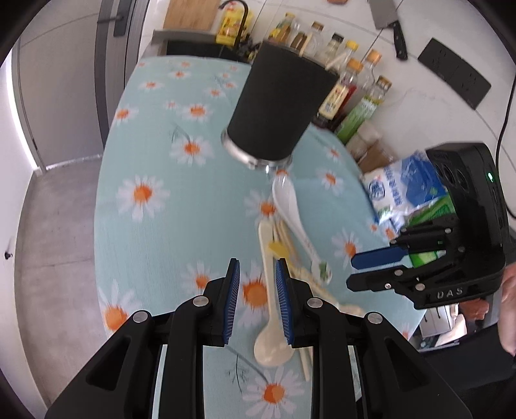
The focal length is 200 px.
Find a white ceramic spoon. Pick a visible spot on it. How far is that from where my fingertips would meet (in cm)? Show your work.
Where the fingertips would meet: at (258, 267), depth ≈ 13.1 cm
White ceramic spoon: at (283, 192), depth ≈ 24.7 cm
Forward = object depth - fingertip depth = 24.7 - 13.1 = 11.6 cm
Right of the fingertips ≈ 3.1 cm
Down from the fingertips ≈ -6.3 cm
Straight-line distance = √(forward² + right² + down²) = √(11.6² + 3.1² + (-6.3)²) = 13.6 cm
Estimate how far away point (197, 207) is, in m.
0.212
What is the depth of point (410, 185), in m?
0.304
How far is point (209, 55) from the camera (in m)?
0.773
